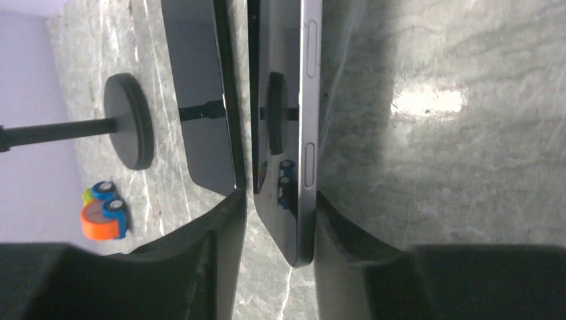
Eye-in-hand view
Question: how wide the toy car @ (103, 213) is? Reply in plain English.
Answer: 6.3 centimeters, roughly.

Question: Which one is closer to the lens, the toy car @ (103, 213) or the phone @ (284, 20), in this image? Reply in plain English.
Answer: The phone is nearer the lens.

